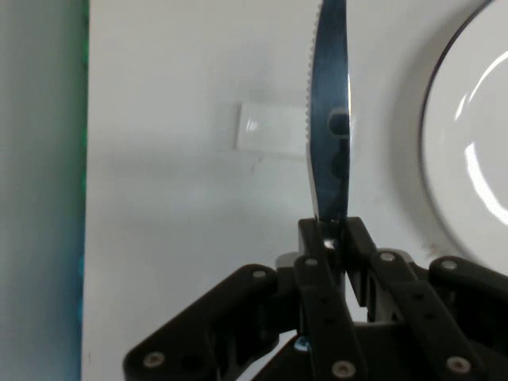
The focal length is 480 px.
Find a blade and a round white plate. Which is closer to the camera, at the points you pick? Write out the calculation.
Blade: pixel (329, 90), depth ≈ 17.5 cm
Round white plate: pixel (464, 125), depth ≈ 27.8 cm
Comparison: 17.5 < 27.8
Closer to the camera: blade
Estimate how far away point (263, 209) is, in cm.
32.0
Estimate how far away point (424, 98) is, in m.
0.268
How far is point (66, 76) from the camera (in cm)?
33.7
